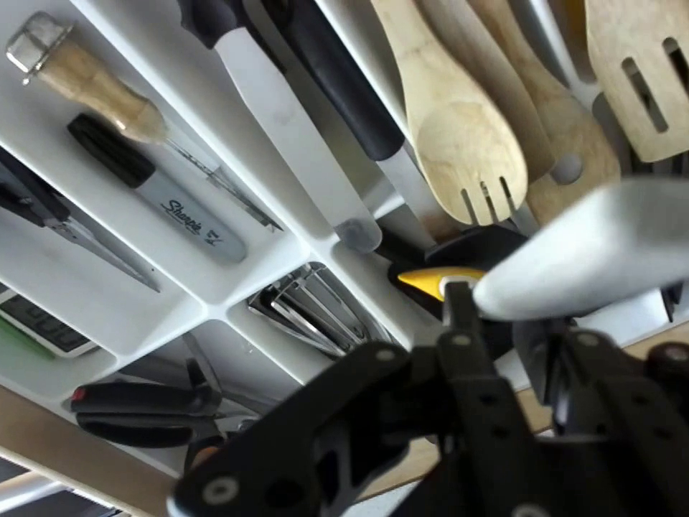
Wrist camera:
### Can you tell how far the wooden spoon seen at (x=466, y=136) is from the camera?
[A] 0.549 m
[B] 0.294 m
[B]

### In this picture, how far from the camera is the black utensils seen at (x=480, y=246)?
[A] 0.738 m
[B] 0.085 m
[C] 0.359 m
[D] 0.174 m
[C]

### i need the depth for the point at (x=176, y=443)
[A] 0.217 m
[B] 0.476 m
[B]

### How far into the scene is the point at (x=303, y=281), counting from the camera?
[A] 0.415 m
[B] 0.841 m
[A]

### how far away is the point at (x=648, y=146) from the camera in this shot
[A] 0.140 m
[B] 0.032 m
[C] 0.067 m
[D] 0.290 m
[D]

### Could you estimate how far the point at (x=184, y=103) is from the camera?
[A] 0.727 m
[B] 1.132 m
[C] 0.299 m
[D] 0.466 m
[C]

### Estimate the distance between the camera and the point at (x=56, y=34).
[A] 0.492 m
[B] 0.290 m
[B]

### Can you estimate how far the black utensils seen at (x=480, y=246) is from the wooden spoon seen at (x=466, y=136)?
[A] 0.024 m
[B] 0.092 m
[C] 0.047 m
[B]

